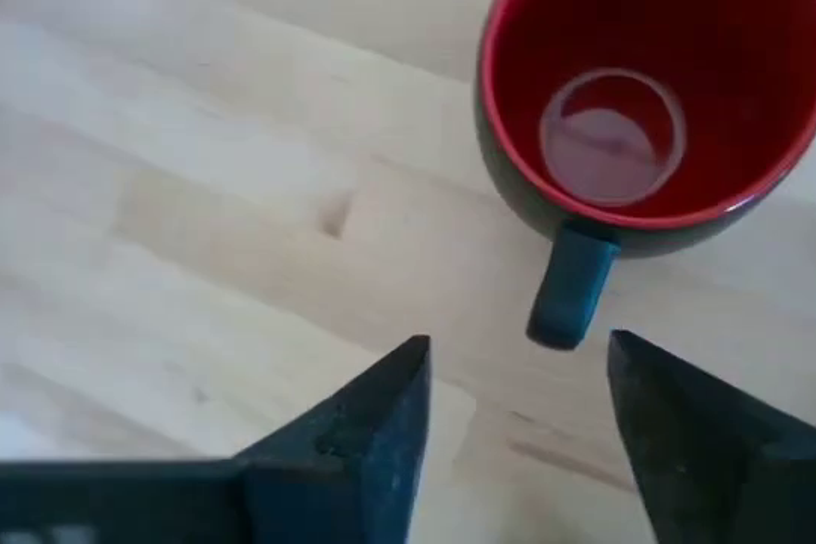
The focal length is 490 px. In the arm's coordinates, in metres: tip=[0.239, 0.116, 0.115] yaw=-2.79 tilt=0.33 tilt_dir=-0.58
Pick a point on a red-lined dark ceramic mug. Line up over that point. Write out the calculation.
Red-lined dark ceramic mug: at (656, 112)
Going straight down, the gripper lands at: (537, 324)
Error right in the image ≈ 0.044 m
Error up in the image ≈ 0.079 m
Image right, in the arm's axes = (cos(yaw), sin(yaw)) = (cos(-2.79), sin(-2.79)) = (-0.939, -0.344)
Image up, in the arm's axes = (-sin(yaw), cos(yaw)) = (0.344, -0.939)
Move = error right · image right + error up · image up = 0.044 · (-0.939, -0.344) + 0.079 · (0.344, -0.939) = (-0.014, -0.089) m
New position = tip + move = (0.239, 0.116) + (-0.014, -0.089) = (0.225, 0.027) m
Distance to move = √((-0.014)² + (-0.089)²) = 0.090 m
Already lined up (within 0.02 m)? 0.090 ≥ 0.02, so no
